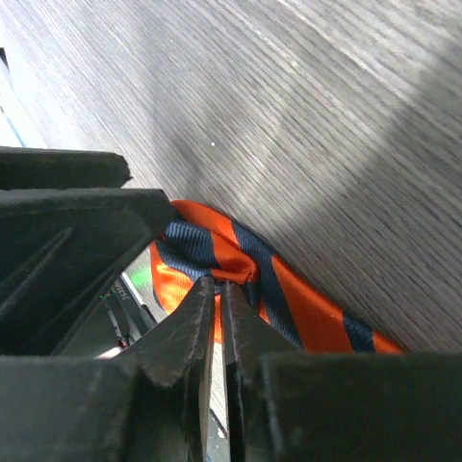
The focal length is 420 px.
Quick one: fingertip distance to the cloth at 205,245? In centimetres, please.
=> 1.6 centimetres
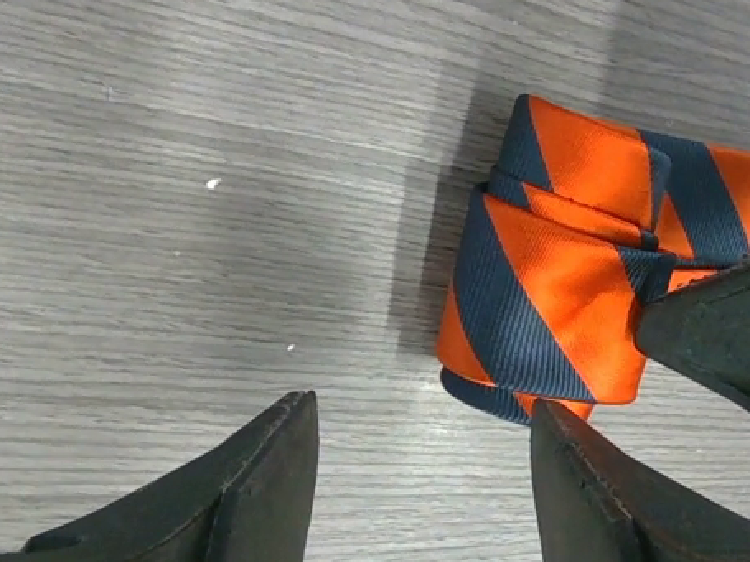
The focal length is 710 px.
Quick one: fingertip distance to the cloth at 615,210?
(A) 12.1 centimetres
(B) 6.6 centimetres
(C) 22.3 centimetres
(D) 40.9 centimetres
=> B
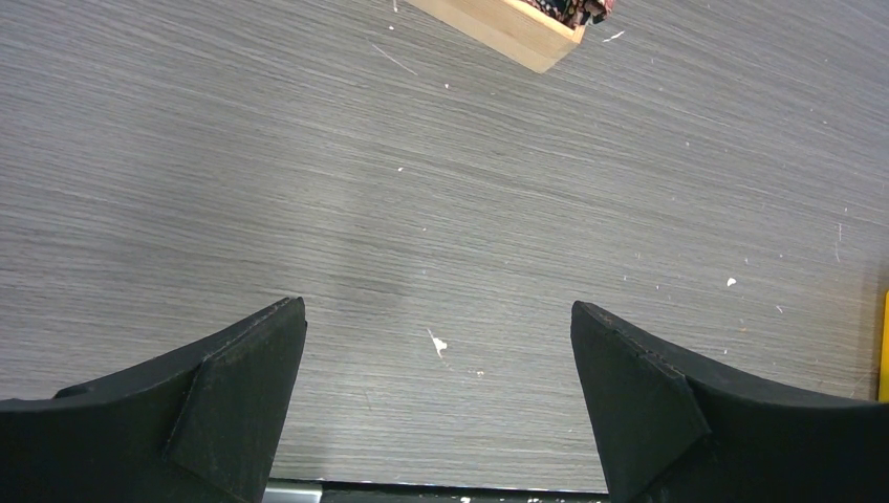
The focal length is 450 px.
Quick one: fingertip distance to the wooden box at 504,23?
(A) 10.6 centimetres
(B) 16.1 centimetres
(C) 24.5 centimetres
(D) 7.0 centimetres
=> C
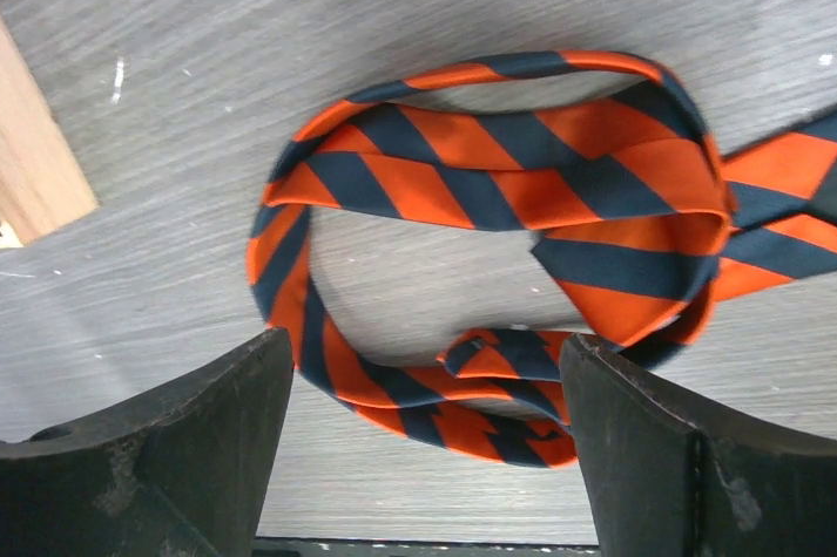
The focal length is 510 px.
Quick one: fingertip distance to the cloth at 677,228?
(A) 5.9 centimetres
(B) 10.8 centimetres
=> B
